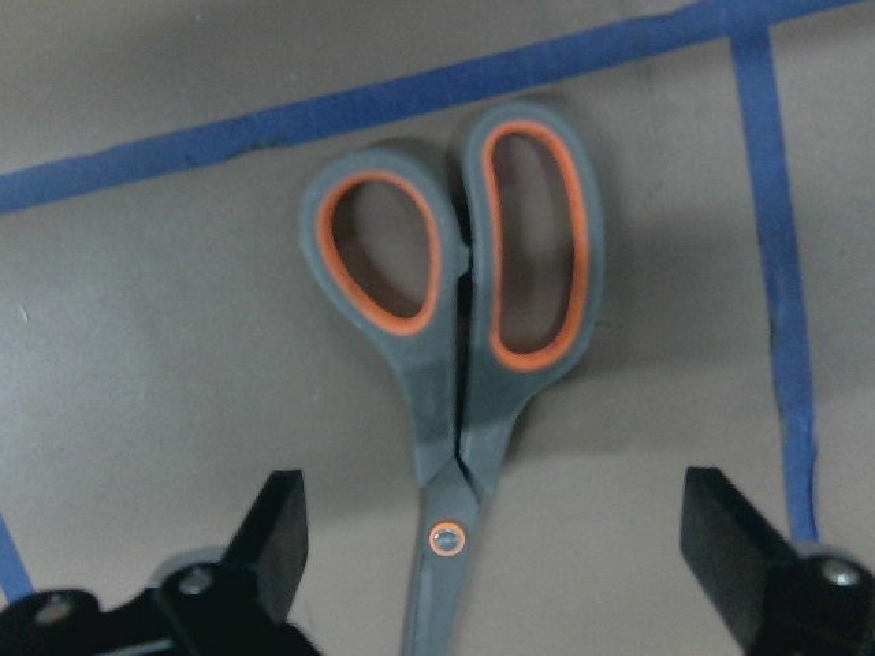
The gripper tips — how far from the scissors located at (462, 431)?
Approximately 2.3 centimeters

